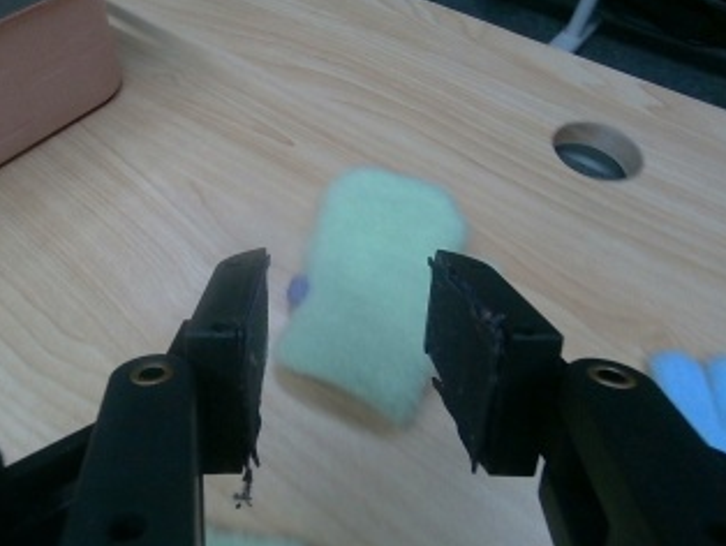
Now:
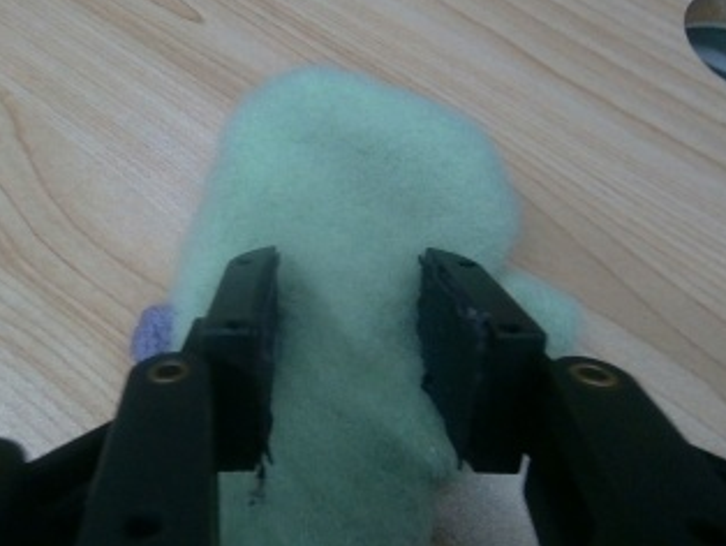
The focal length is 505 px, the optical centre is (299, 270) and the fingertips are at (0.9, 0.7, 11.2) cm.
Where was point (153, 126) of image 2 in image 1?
[276, 198]
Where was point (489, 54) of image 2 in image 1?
[449, 159]
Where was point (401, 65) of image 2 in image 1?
[403, 166]
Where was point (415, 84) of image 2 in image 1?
[412, 175]
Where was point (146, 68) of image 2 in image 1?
[267, 169]
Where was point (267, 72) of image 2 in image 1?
[333, 170]
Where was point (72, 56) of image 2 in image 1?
[225, 163]
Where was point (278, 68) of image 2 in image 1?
[339, 168]
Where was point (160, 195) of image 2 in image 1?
[284, 230]
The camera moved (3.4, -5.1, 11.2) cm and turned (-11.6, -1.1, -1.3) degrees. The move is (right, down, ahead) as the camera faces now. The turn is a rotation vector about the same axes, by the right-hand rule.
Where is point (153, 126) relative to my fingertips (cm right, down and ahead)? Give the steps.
In image 1: (276, 198)
Lens distortion: small
With the camera's turn undone = (276, 198) rotated by (11.6, 1.1, 1.3) degrees = (288, 89)
Shift in x = 288 − 153 = 135 px
Pixels from centre = 288 − 299 = -11 px
Depth = (focal length × move right − pixels from centre × move ahead) ÷ shift = (505 × 3.4 − (-11) × 11.2) ÷ 135 = (1717 − (-123.2)) ÷ 135 = 1840.2 ÷ 135 = 13.6 cm
Right of the camera = (x − centre x) × depth ÷ focal length = (153 − 299) × 13.6 ÷ 505 = -3.9 cm
Down from the camera = (y − centre y) × depth ÷ focal length = (126 − 270) × 13.6 ÷ 505 = -3.9 cm
From the fingertips = (right, down, depth) − fingertips = (-3.9, -3.9, 13.6) − (0.9, 0.7, 11.2) = (-4.8, -4.6, 2.4) cm
Would closing now pinch that exact spot? no
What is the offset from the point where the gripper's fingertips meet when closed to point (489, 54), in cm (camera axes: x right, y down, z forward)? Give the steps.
In image 1: (449, 159)
Lens distortion: small
With the camera's turn undone = (449, 159) rotated by (11.6, 1.1, 1.3) degrees = (474, 48)
Shift in x = 474 − 489 = -15 px
Pixels from centre = 474 − 299 = 175 px
Depth = (focal length × move right − pixels from centre × move ahead) ÷ shift = (505 × 3.4 − 175 × 11.2) ÷ (-15) = (1717 − 1960) ÷ (-15) = -243 ÷ (-15) = 16.2 cm
Right of the camera = (x − centre x) × depth ÷ focal length = (489 − 299) × 16.2 ÷ 505 = 6.1 cm
Down from the camera = (y − centre y) × depth ÷ focal length = (54 − 270) × 16.2 ÷ 505 = -6.9 cm
From the fingertips = (right, down, depth) − fingertips = (6.1, -6.9, 16.2) − (0.9, 0.7, 11.2) = (5.2, -7.6, 5.0) cm
Would closing now pinch that exact spot? no
